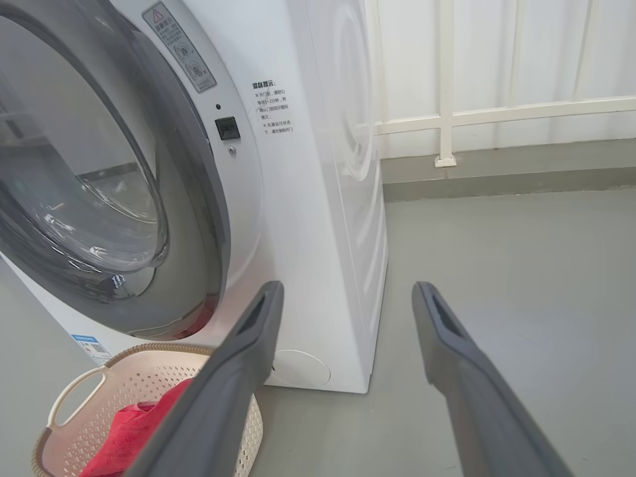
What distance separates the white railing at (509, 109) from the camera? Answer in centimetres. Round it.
90 cm
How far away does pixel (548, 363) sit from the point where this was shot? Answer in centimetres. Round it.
50 cm
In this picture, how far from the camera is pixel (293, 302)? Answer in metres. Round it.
0.42 m
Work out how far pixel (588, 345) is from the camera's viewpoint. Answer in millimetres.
509 mm
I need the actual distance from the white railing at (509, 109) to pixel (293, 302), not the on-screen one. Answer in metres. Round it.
0.89 m
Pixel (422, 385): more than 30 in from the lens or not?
no
